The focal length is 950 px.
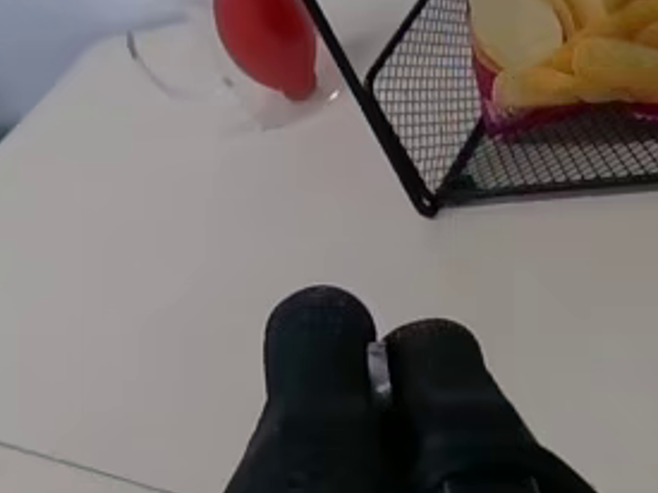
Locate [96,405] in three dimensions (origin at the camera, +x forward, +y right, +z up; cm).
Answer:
(40.0, -10.0, -6.9)

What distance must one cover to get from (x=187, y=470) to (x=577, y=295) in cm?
15.0

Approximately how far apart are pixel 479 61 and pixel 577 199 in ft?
0.205

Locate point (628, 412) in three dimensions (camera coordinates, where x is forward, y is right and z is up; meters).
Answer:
(0.269, 0.084, -0.047)

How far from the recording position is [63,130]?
697 mm

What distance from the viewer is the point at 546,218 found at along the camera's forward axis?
1.151ft

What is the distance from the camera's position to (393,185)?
41.8 cm

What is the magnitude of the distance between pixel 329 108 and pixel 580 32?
0.684 feet

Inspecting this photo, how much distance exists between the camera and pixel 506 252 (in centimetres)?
34.7

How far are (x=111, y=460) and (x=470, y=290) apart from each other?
154 millimetres

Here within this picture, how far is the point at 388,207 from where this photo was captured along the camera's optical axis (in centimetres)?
40.7

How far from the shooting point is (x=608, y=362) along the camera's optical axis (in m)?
0.285

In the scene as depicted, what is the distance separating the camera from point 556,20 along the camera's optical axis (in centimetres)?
31.8

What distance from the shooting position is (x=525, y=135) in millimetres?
391

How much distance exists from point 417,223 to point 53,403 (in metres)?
0.182

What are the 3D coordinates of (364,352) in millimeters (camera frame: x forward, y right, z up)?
(87, 3, -10)

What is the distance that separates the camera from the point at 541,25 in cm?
32.2
